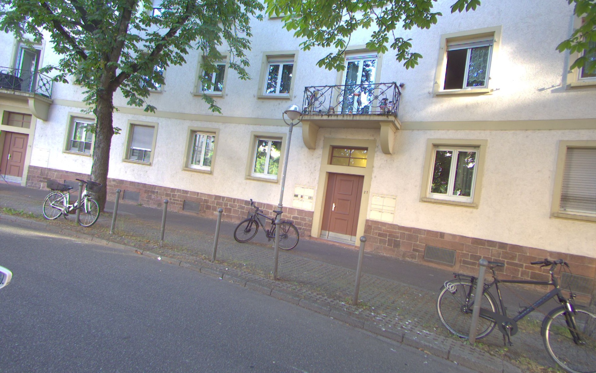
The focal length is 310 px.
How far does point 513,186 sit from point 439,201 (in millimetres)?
1755

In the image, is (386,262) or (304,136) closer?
(386,262)

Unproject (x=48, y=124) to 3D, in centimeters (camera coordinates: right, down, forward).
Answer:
(-1141, -306, 1393)

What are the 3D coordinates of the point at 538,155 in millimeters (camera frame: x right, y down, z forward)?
(5913, -944, 7588)

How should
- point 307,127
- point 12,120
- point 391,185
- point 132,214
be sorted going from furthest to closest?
point 12,120
point 132,214
point 307,127
point 391,185

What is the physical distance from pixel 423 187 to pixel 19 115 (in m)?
17.8

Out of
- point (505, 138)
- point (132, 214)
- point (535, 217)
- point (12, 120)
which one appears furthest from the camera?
point (12, 120)

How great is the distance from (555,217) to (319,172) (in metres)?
6.47

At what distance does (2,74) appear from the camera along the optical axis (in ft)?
45.6

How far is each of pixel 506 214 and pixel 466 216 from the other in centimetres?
91

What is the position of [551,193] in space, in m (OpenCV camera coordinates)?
(6.06, -0.03, 7.35)

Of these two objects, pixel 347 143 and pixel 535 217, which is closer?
pixel 535 217

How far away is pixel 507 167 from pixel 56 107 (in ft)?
58.3

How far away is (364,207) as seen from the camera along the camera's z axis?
9.81 meters

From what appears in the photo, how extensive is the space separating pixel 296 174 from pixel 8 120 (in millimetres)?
14089

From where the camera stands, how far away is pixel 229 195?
1197 centimetres

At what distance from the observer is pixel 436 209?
28.7ft

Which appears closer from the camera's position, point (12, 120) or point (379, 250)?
point (379, 250)

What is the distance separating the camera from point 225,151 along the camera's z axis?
12151 mm

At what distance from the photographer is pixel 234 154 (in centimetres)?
1198

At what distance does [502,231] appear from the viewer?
784 cm

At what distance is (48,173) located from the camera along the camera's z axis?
1378 centimetres

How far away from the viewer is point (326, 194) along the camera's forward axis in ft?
35.0
